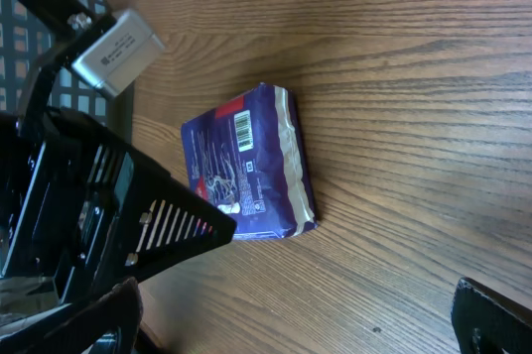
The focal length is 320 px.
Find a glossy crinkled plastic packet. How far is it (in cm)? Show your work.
Location: (248, 175)
Endpoints: (233, 99), (260, 238)
Apparent size = sqrt((260 - 233)^2 + (238 - 99)^2) = 142 px
Actual size: about 12.1 cm
Depth = focal length * actual size / apparent size = 320 * 12.1 / 142 = 27.3 cm
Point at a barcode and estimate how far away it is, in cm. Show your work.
Location: (241, 118)
Endpoints: (241, 112), (246, 150)
Apparent size = sqrt((246 - 241)^2 + (150 - 112)^2) = 38 px
Actual size: about 3.2 cm
Depth = focal length * actual size / apparent size = 320 * 3.2 / 38 = 26.9 cm
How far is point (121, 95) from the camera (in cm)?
49.6
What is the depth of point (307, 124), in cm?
29.9
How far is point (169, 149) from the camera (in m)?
0.456
